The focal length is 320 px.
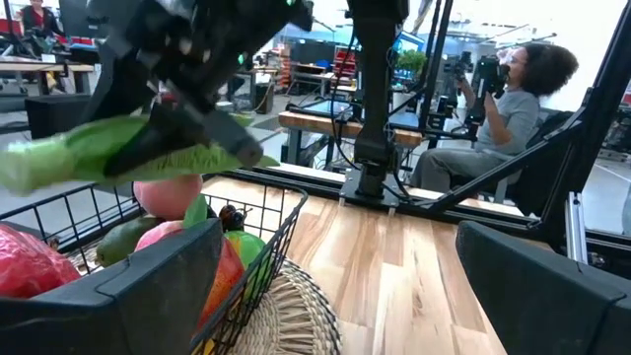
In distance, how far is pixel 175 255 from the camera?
0.077 m

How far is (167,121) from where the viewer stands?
209mm

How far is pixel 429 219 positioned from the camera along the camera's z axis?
26.80 inches

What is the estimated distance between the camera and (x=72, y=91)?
330.1 cm

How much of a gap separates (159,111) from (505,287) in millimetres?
210

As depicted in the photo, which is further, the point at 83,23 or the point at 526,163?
the point at 83,23

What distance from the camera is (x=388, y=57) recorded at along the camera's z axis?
519 mm

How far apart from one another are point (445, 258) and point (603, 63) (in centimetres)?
43.1

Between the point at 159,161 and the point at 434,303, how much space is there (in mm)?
383

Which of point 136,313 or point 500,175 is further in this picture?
point 500,175

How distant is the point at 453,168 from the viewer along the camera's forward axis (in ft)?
5.636

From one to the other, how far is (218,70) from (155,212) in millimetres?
221

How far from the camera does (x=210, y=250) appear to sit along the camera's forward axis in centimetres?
9.6

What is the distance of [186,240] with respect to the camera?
0.281ft

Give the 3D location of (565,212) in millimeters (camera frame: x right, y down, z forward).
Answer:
(474, 62, 604)

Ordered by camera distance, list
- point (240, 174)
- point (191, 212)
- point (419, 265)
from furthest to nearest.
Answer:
point (240, 174) > point (419, 265) > point (191, 212)

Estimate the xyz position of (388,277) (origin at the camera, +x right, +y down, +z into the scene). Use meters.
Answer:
(0.106, 0.144, 0.472)

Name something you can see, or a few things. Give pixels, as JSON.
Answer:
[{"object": "person", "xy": [508, 108]}]
